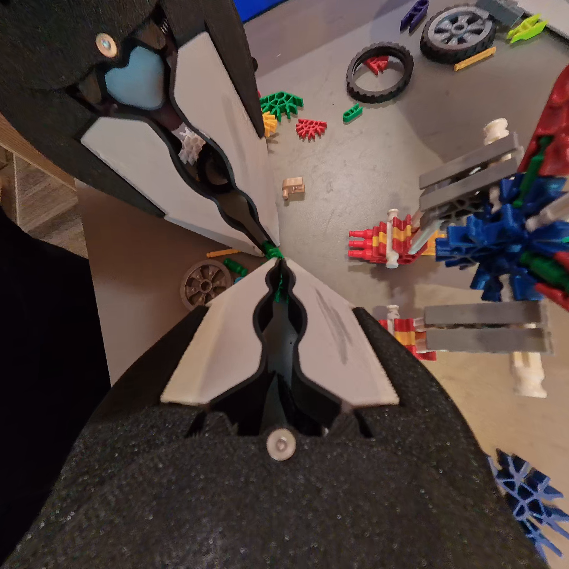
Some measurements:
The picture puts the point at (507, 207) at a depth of 6.2 cm.
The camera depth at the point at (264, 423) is 14.1 cm.
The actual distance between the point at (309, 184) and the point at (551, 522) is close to 20.5 cm.
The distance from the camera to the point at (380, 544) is 3.9 cm.
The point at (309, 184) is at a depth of 17.6 cm.
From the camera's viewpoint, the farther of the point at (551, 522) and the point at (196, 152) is the point at (196, 152).
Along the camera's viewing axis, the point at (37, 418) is 16.3 cm out.
